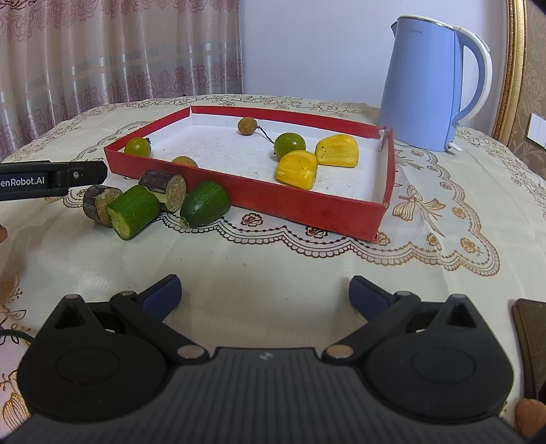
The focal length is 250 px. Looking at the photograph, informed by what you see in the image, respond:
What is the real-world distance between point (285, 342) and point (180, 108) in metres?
0.528

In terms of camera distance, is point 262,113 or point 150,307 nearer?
point 150,307

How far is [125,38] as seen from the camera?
2.427ft

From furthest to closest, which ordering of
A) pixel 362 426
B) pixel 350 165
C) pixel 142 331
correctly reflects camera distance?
1. pixel 350 165
2. pixel 142 331
3. pixel 362 426

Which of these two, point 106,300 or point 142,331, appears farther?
point 106,300

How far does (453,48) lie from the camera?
25.0 cm

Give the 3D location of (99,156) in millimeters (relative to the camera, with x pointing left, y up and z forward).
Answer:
(255, 92, 321)

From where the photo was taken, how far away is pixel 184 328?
0.425 ft

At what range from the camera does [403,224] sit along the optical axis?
20.0 centimetres

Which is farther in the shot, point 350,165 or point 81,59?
point 81,59

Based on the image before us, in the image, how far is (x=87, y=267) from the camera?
0.159 m

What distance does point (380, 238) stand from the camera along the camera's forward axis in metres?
0.188

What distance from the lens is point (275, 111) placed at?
34.3cm

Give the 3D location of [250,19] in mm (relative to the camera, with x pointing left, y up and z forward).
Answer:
(81, 1017, 1018)

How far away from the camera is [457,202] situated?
23.0 cm

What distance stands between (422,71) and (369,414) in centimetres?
44.1

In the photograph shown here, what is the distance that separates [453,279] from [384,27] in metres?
1.063

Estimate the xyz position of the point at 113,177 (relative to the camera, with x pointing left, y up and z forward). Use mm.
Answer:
(185, 49, 268)

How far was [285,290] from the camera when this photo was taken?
6.05 inches

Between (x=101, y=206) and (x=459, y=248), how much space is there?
0.308 meters

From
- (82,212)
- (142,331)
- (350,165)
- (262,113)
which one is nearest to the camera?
(142,331)

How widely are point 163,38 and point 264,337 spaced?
1174mm

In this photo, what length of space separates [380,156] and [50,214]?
0.398 metres
